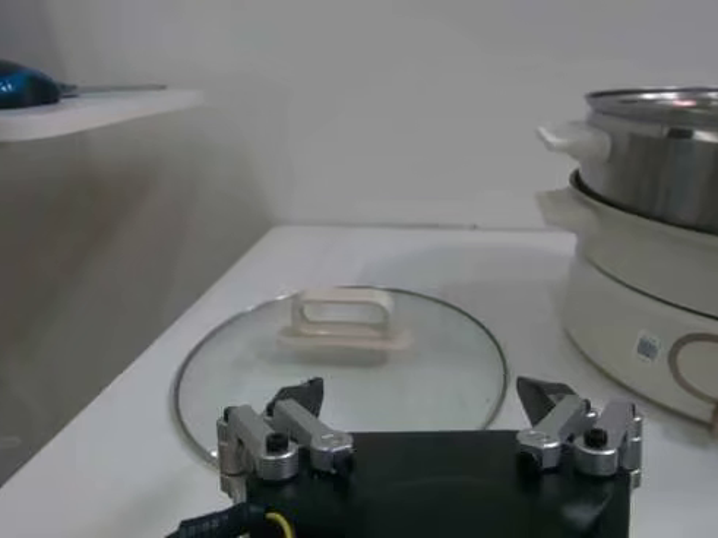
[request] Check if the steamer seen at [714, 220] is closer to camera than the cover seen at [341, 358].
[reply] yep
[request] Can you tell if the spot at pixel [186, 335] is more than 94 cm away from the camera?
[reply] nope
